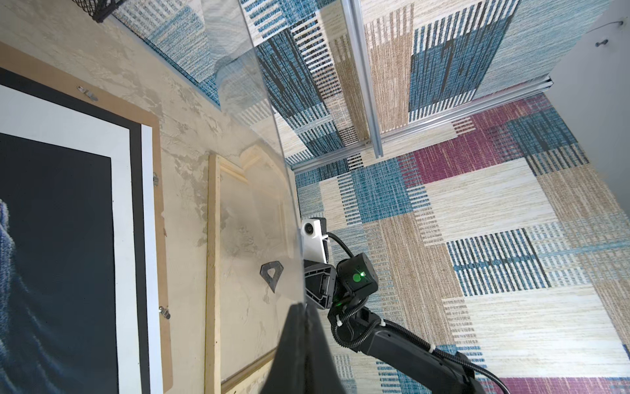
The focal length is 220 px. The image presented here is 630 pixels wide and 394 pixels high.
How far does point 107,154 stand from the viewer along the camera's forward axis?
0.308 metres

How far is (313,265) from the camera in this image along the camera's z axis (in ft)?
1.202

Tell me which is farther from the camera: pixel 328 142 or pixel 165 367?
pixel 328 142

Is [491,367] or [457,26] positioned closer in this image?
[457,26]

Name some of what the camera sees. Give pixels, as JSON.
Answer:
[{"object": "clear pane", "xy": [265, 170]}]

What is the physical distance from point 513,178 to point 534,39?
1.207 feet

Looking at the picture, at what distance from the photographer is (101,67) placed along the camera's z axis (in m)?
0.335

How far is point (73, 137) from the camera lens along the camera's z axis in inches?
10.91

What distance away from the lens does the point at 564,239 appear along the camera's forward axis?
0.634 meters

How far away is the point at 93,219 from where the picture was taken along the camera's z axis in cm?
27.5

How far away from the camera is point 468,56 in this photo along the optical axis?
59.7 centimetres

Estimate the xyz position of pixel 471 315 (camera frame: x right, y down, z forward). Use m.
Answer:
(0.522, 0.360, 0.679)

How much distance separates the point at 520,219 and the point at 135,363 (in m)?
0.985

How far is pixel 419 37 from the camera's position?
1.733 ft

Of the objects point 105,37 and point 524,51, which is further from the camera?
point 524,51

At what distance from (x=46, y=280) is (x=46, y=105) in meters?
0.190

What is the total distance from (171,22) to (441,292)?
3.232 ft

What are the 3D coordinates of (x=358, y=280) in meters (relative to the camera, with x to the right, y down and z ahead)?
(0.108, 0.164, 0.429)
